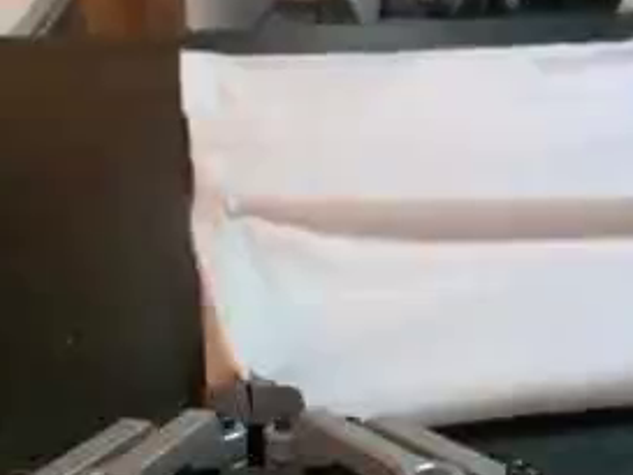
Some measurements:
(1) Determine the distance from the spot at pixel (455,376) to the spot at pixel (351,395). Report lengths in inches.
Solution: 1.3
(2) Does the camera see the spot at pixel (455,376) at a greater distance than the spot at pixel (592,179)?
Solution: No
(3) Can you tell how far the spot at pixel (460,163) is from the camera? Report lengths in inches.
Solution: 14.2
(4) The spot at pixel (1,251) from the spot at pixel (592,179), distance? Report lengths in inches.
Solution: 10.1
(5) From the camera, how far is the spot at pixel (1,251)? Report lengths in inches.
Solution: 12.2
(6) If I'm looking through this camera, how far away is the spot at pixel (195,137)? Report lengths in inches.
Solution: 15.7
